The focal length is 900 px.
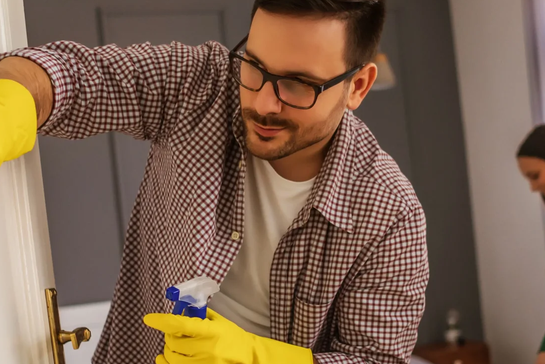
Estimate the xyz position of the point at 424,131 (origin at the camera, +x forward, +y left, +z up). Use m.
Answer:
(5.01, -0.85, 0.28)

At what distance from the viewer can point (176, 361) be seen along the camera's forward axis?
109 centimetres

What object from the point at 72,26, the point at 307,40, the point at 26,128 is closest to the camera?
the point at 26,128

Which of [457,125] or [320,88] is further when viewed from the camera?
[457,125]

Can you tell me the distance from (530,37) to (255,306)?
3384 mm

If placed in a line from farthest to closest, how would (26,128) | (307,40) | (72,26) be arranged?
(72,26)
(307,40)
(26,128)

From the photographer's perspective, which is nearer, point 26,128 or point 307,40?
point 26,128

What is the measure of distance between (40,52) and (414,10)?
417cm

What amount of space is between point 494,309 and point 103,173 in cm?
226

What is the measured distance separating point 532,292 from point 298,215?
3566 mm

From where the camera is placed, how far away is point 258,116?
128 centimetres

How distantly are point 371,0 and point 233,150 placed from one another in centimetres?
30

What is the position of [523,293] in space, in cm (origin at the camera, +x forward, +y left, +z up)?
(471, -134, -59)

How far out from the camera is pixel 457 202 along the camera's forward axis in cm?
505

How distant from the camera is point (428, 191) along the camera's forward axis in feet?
16.3

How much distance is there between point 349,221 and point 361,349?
0.21m

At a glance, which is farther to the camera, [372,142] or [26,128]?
[372,142]

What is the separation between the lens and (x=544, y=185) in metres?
2.81

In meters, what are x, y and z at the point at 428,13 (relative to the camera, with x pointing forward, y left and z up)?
(5.10, -0.87, 0.93)

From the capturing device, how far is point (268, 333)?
4.67 feet

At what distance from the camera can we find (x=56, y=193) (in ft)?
14.2

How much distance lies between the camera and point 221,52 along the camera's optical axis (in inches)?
55.1

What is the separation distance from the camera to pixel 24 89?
1.01 metres
